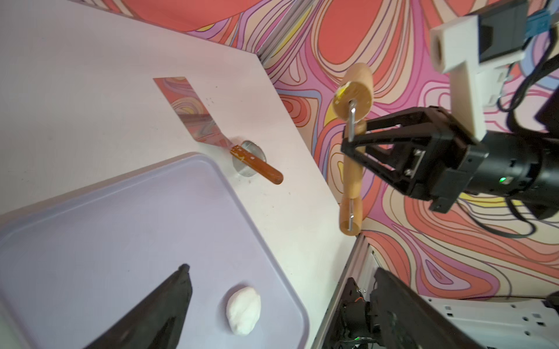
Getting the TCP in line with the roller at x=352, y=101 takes 5.7 cm right and 6.5 cm up.
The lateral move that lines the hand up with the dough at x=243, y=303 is 5.4 cm left.
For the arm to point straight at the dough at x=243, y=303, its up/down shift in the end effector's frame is 20.9 cm down.
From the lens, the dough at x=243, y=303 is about 29.3 cm away.
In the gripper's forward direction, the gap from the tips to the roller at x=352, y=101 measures 9.8 cm.
